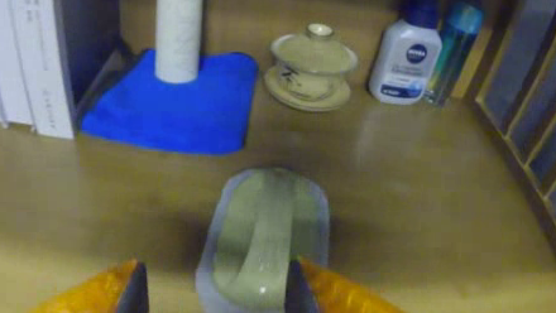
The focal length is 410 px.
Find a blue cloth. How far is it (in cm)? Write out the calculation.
Position in the image: (153, 115)
Opposite edges: (100, 97), (250, 105)
Span in pixels = sqrt((250 - 100)**2 + (105 - 97)**2) = 150 px
True span ~ 13.1 cm
Depth = focal length * true span / span in pixels = 410 * 13.1 / 150 = 35.8 cm
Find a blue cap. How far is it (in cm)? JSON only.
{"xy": [463, 14], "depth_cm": 35.7}
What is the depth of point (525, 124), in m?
0.33
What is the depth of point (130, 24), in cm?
43.0
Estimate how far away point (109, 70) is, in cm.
39.6
